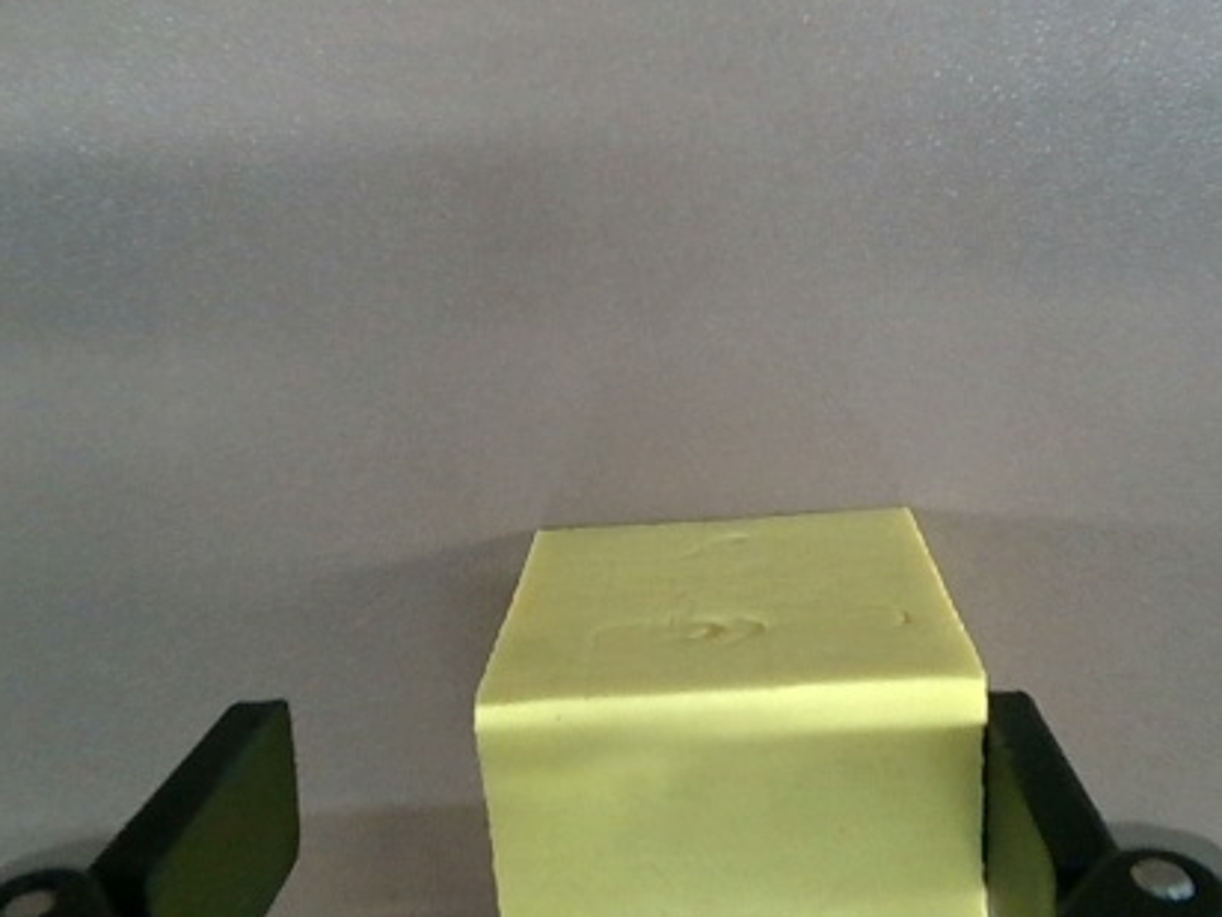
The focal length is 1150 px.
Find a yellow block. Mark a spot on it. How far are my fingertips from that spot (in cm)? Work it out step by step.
Where the fingertips would meet: pixel (634, 716), depth ≈ 16.4 cm
Yellow block: pixel (734, 710), depth ≈ 13.4 cm
Forward = object depth - fingertip depth = 13.4 - 16.4 = -3.0 cm
Right of the fingertips ≈ 1.4 cm
Down from the fingertips ≈ -1.2 cm
Distance = sqrt(forward^2 + right^2 + down^2) = sqrt((-3.0)^2 + 1.4^2 + (-1.2)^2) = 3.5 cm
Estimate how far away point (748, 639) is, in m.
0.147
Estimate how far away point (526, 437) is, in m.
0.189
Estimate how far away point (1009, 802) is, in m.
0.128
